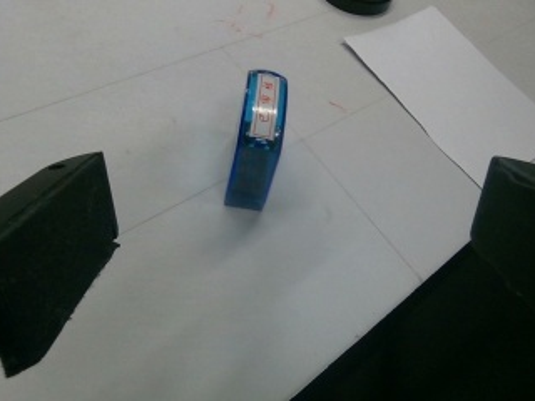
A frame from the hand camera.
1. Determine the 3D coordinates of the translucent blue plastic stamp in the camera frame, defined as x right, y down, z forward, and express them in cm.
(-0.4, -2.7, 15.2)
